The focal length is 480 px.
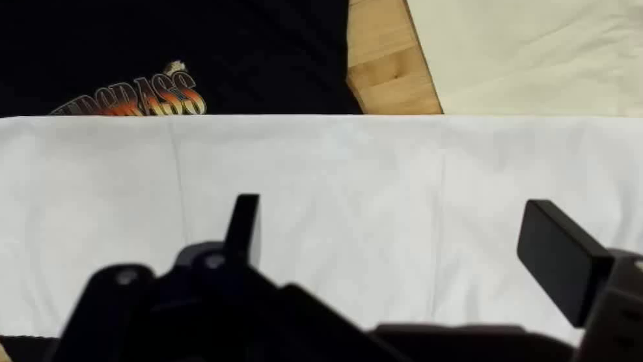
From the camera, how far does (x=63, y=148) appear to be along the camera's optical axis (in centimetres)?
52.2

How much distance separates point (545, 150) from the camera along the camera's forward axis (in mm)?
490

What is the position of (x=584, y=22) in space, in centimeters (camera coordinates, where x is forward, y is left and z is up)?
(44.7, -24.4, 14.8)

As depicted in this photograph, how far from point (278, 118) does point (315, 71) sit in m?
0.064

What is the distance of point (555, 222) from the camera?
0.143m

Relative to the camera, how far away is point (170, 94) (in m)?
0.493

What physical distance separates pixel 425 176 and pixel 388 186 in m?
0.040

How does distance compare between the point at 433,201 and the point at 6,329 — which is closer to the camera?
the point at 433,201

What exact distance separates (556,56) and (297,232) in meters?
0.318

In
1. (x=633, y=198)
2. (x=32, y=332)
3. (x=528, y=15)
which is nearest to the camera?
(x=528, y=15)

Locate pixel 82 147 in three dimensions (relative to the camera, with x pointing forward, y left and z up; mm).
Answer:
(521, 265, 37)

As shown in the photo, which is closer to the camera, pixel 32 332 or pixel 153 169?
pixel 153 169

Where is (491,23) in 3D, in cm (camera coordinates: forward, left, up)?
(45.4, -16.1, 15.0)

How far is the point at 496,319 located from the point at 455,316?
4.6cm

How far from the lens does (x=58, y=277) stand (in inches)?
22.89

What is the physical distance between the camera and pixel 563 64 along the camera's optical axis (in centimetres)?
46.2

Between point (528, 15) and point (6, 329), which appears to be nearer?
point (528, 15)

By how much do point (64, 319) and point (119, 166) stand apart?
229 millimetres

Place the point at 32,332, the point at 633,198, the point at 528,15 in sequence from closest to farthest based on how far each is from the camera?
1. the point at 528,15
2. the point at 633,198
3. the point at 32,332

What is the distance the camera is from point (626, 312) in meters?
0.094

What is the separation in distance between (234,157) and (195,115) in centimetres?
6.1

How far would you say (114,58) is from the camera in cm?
48.4

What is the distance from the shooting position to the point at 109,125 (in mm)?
510
